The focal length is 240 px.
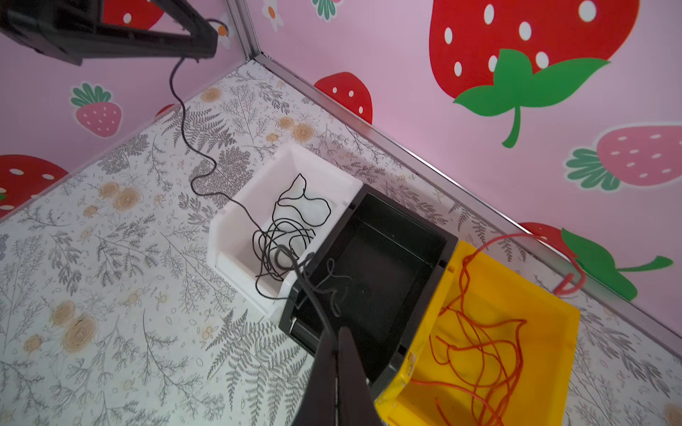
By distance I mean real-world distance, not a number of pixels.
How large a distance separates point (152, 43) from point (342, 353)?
18.7 centimetres

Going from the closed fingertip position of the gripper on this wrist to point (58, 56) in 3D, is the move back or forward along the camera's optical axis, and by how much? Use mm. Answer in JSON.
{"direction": "forward", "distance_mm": 45}

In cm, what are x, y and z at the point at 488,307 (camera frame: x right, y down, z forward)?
(18.5, 11.4, 29.1)

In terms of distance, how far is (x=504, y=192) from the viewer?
1.139 ft

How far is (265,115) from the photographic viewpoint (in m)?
0.456

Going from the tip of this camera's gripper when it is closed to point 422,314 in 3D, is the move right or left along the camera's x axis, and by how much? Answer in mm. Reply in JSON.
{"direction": "right", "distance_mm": 82}

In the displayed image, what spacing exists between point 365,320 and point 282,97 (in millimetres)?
408

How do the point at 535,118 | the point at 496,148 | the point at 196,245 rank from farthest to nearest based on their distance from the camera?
the point at 196,245
the point at 496,148
the point at 535,118

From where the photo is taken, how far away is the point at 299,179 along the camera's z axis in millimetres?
372

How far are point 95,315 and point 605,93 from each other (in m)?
0.607

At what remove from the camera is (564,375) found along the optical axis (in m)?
0.205

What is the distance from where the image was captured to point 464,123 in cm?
32.6

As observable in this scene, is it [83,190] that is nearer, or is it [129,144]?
[83,190]

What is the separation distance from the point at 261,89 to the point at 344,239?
357 mm

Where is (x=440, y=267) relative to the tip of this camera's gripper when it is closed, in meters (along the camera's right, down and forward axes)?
(0.108, 0.008, 0.151)

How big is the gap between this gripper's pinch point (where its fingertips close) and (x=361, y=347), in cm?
21.9

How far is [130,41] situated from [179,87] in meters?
0.465

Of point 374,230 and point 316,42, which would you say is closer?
point 374,230

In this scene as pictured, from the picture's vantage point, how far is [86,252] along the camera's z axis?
1.141ft

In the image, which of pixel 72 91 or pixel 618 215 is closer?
pixel 618 215

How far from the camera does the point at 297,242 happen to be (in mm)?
342

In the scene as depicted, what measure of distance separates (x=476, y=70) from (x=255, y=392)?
428mm

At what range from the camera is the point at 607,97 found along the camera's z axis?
214 millimetres

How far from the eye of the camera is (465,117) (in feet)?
1.051

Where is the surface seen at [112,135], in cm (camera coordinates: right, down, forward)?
(-44.5, -13.4, 47.3)

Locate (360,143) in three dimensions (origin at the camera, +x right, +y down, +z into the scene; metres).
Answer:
(0.041, -0.104, 0.420)

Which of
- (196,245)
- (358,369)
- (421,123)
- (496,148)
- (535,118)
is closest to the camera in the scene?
(358,369)
